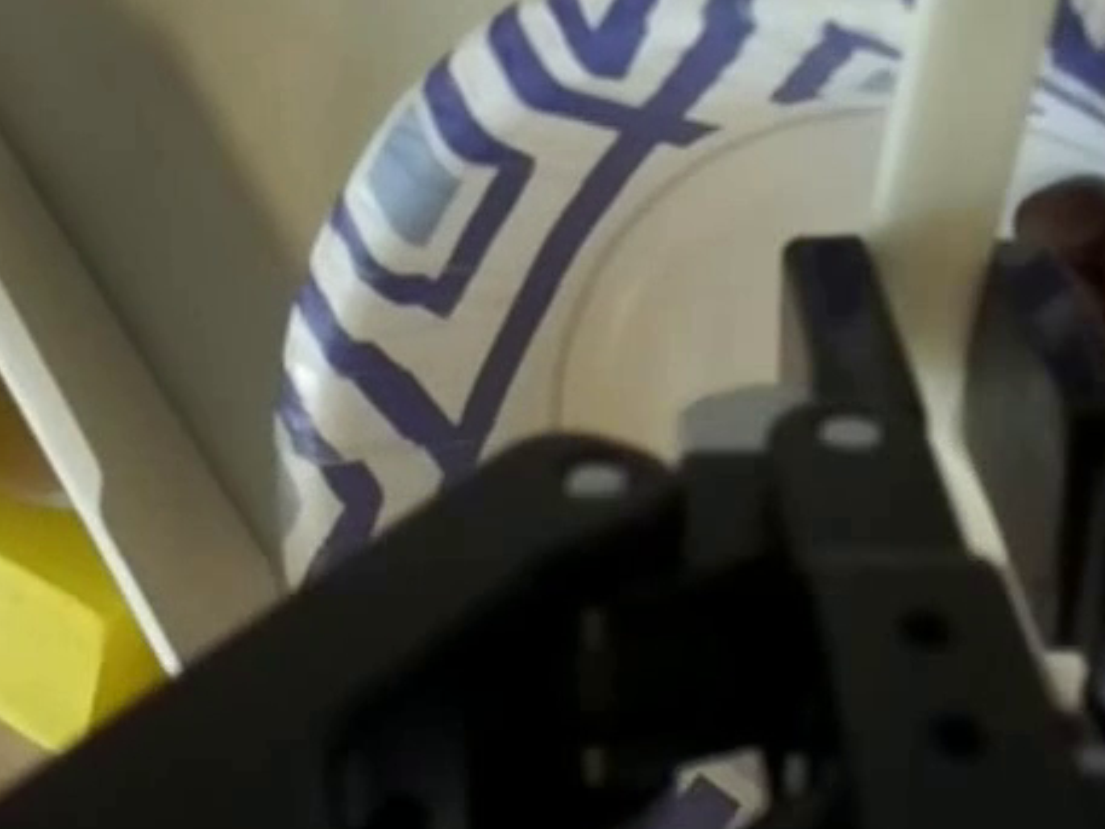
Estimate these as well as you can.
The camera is 20 cm above the table.
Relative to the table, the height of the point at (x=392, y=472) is 4 cm.
